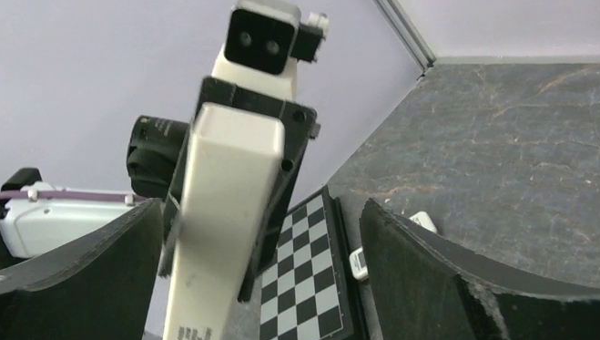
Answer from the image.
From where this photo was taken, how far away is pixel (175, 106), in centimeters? 75.2 centimeters from the camera.
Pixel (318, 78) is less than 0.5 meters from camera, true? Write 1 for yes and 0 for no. 0
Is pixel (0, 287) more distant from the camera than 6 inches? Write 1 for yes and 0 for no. 0
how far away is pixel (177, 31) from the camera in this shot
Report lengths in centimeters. 71.9 centimeters from the camera.
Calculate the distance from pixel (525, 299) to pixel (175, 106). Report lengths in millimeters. Approximately 760 millimeters.
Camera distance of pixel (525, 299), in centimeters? It's about 5.9 centimeters away.
